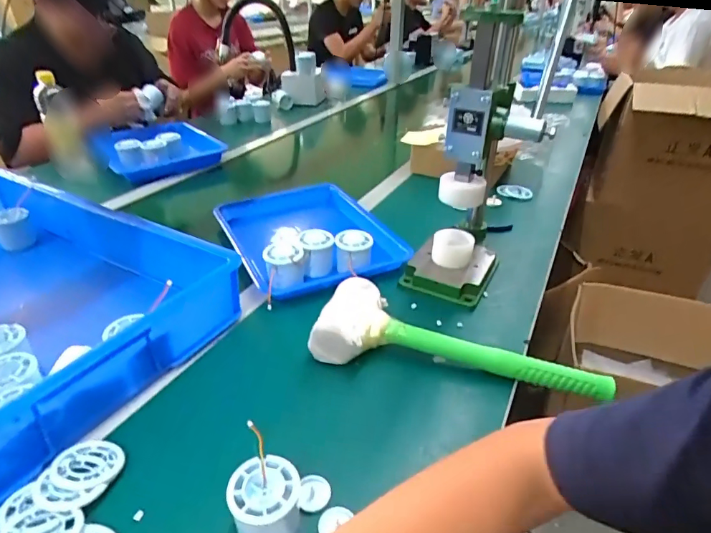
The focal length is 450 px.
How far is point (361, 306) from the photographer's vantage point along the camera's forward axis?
55.0cm

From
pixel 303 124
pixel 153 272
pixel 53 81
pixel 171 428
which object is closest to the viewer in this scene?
pixel 171 428

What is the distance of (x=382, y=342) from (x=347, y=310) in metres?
0.056

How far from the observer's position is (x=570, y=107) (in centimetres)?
147.2

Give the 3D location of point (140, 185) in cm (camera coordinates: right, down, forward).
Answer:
(-48.0, -18.2, 100.7)

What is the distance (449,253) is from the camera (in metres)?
0.650

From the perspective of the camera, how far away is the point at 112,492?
39.5 centimetres

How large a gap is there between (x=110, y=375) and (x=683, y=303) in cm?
128.8

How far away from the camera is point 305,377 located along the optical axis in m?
0.537

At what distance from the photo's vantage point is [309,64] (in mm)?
1568

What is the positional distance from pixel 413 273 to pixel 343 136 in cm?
125.0

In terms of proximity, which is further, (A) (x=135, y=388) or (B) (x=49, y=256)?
(B) (x=49, y=256)

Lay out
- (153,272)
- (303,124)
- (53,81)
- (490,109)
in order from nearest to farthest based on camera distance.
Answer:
(490,109)
(153,272)
(53,81)
(303,124)

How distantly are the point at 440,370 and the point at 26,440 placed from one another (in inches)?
16.80

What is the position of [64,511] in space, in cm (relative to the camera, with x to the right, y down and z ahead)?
(-23.9, 20.1, 36.9)

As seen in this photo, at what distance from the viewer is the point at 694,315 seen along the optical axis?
116.2 centimetres

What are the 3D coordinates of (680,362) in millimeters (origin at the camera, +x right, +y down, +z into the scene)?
(864, 256, 1198)

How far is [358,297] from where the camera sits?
0.556 metres

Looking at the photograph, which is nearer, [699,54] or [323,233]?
[323,233]

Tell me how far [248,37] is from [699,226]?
5.935 ft

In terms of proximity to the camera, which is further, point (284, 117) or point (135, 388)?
point (284, 117)

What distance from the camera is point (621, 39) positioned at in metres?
2.131

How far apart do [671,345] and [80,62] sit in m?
1.763
